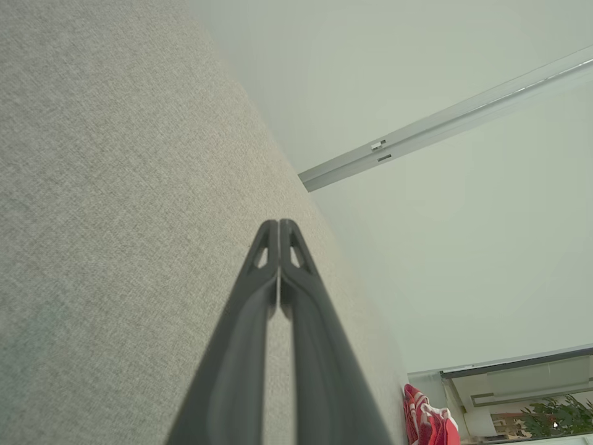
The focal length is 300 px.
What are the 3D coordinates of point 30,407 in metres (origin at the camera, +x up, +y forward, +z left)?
(-0.071, 0.103, 0.101)

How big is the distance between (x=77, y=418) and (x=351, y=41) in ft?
2.255

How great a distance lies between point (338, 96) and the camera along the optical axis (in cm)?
68.0

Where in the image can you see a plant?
[559,416]

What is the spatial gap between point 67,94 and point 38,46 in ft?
0.094

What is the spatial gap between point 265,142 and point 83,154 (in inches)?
9.73

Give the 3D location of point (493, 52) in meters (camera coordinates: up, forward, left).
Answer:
(0.326, 0.580, -0.376)

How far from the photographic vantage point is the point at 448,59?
0.602 m

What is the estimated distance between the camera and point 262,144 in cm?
35.8

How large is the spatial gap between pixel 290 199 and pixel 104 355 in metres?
0.275

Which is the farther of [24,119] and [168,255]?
[168,255]

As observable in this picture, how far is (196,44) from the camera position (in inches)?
11.46

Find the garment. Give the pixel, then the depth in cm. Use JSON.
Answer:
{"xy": [427, 423], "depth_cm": 46.8}

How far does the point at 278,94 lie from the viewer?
681mm

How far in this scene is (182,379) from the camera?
0.537 ft

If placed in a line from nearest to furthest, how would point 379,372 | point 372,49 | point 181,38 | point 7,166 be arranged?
point 7,166 < point 181,38 < point 379,372 < point 372,49

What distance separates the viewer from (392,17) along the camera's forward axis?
56.2 cm

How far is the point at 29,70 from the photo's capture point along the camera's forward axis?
13.2 cm

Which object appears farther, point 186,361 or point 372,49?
point 372,49
